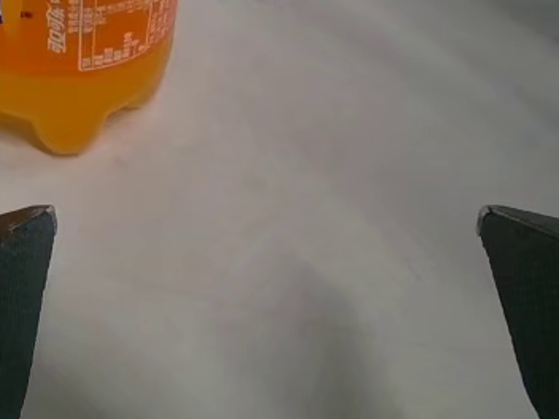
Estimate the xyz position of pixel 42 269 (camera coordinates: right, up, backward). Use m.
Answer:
(-0.037, -0.009, -0.094)

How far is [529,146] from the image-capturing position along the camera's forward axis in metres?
0.193

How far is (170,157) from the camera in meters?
0.154

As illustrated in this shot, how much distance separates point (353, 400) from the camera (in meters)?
0.128

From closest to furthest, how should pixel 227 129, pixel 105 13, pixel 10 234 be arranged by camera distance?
pixel 10 234 → pixel 105 13 → pixel 227 129

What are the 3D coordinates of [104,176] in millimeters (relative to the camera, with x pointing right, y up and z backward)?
(-42, 8, -145)

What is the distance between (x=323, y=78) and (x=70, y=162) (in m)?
0.080

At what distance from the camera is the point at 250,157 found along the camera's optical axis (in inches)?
6.32

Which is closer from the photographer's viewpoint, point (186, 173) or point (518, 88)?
point (186, 173)

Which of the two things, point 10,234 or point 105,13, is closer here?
point 10,234

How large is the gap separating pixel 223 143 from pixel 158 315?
52 millimetres

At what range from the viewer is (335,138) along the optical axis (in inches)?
6.80

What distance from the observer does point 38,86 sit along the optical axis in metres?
0.127

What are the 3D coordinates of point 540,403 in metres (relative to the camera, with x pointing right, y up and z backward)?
(0.035, -0.026, -0.089)

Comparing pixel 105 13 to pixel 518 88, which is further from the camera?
pixel 518 88

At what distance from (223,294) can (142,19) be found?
0.199 feet

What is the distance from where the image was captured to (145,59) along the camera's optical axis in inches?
5.39

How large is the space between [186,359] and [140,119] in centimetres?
6.5

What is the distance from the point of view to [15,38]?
118mm

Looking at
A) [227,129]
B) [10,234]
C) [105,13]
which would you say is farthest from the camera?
[227,129]

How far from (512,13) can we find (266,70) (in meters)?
0.109

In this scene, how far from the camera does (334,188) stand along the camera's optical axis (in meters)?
0.162

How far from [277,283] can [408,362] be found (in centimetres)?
3.2
